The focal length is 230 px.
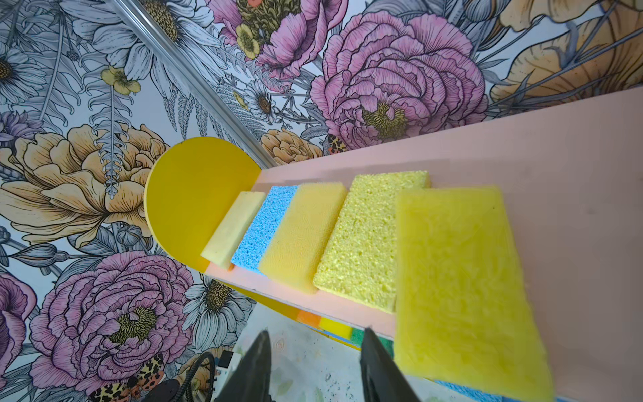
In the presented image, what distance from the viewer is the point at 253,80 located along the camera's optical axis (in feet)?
1.876

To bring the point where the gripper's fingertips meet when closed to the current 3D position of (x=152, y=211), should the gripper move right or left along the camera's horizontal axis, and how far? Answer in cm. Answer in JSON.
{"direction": "left", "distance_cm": 21.4}

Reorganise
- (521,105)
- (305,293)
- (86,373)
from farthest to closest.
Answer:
(86,373), (521,105), (305,293)

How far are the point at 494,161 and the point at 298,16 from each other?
0.401m

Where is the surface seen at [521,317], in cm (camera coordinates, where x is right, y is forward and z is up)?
(10.6, 11.5, -5.0)

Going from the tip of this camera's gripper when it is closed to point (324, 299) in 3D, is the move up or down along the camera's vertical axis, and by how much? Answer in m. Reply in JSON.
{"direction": "down", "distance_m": 0.025}

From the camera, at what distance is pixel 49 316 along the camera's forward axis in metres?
0.491

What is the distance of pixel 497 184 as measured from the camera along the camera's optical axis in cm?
17.8

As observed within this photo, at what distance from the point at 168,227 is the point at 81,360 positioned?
0.521 meters

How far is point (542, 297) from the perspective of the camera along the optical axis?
0.427 ft

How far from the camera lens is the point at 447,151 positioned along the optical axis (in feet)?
0.721

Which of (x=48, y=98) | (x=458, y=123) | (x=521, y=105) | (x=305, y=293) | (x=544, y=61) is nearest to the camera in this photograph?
(x=305, y=293)

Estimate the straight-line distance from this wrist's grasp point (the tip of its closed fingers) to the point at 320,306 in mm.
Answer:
116

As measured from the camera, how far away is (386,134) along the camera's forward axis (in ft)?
1.694

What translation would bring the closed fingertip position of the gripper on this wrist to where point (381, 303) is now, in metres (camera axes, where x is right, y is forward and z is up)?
(0.050, 0.070, -0.011)

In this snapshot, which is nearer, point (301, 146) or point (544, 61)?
point (544, 61)

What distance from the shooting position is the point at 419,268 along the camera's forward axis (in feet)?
0.478

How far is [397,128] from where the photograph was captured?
0.490 m

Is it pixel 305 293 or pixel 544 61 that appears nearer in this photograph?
pixel 305 293

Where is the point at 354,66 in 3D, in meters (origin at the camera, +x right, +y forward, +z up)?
(0.074, 0.426, 0.260)

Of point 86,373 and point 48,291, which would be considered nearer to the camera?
point 48,291

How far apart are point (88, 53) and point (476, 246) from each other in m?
0.786

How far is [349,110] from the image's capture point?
510 millimetres

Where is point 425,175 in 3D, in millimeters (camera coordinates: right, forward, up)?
(99, 200, 31)

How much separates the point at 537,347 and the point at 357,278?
0.106m

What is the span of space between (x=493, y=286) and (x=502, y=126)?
151 millimetres

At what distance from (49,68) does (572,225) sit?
2.717 feet
